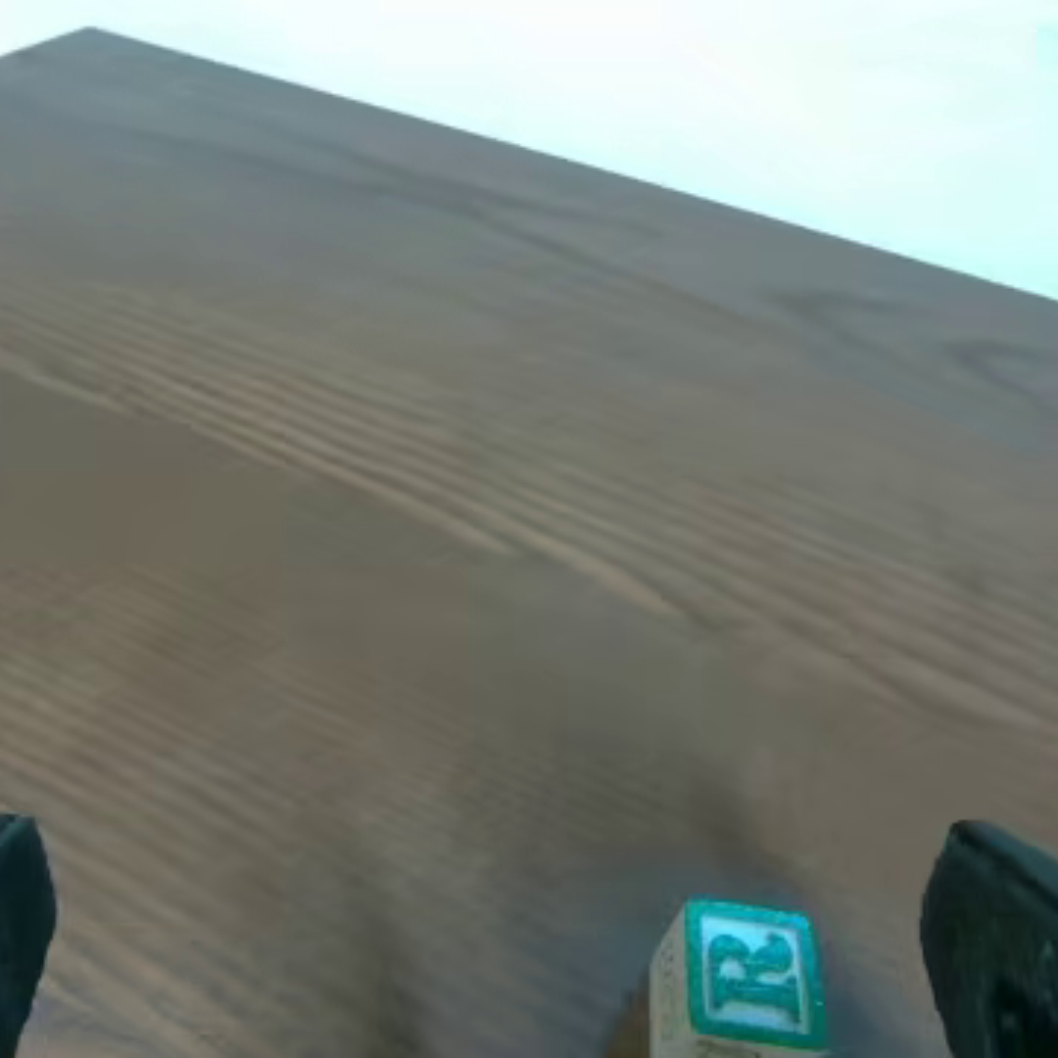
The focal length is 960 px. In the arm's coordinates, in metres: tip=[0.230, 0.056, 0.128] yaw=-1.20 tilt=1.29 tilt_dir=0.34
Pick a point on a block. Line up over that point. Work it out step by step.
Block: at (739, 994)
Going straight down, the gripper lands: below the picture
Gap right in the picture ≈ 0.072 m
Gap up in the picture ≈ 0.035 m
Picture right, in the arm's axes = (cos(yaw), sin(yaw)) = (cos(-1.20), sin(-1.20)) = (0.362, -0.932)
Picture up, in the arm's axes = (-sin(yaw), cos(yaw)) = (0.932, 0.362)
Move = gap right × picture right + gap up × picture up = 0.072 × (0.362, -0.932) + 0.035 × (0.932, 0.362) = (0.059, -0.054) m
New position = tip + move = (0.230, 0.056) + (0.059, -0.054) = (0.289, 0.002) m
Distance to move = √(0.059² + (-0.054)²) = 0.080 m
Lined up already (within 0.02 m)? 0.080 ≥ 0.02, so no
